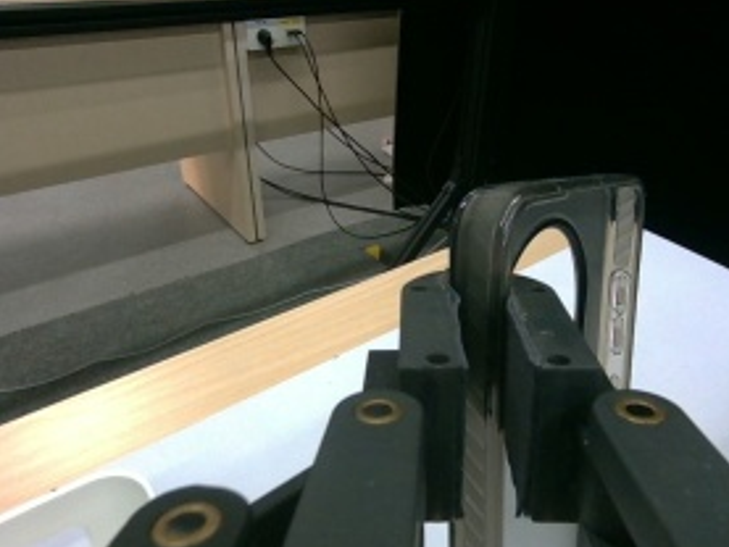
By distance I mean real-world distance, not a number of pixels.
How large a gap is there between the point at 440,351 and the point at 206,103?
5.450 feet

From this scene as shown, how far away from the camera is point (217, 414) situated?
41.0cm

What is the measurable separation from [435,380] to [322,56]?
1.727 meters

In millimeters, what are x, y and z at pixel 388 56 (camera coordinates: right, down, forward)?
(78, -680, 1797)

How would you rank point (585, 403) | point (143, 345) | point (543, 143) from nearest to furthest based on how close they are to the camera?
point (585, 403), point (543, 143), point (143, 345)

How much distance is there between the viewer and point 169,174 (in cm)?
233.4

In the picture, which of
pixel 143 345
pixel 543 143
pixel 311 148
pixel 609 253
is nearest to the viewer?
pixel 609 253

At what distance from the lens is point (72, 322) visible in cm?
158.5

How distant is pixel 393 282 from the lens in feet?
1.904

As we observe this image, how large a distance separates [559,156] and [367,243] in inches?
29.25

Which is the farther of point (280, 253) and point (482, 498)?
point (280, 253)

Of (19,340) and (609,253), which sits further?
(19,340)

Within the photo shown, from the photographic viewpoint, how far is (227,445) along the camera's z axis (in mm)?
386

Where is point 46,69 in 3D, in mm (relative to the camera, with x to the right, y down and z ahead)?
(-717, -463, 1381)

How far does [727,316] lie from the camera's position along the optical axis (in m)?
0.490

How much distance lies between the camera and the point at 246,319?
158.8 cm

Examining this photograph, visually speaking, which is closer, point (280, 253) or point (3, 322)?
point (3, 322)

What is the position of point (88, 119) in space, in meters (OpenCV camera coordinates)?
(-0.673, -0.378, 1.483)

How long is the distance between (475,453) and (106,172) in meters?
1.647

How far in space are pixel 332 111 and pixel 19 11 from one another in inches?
38.15

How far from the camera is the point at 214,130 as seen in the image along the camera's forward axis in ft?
5.464

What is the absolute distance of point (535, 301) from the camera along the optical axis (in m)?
0.095

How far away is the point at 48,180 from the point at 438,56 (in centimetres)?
102.3
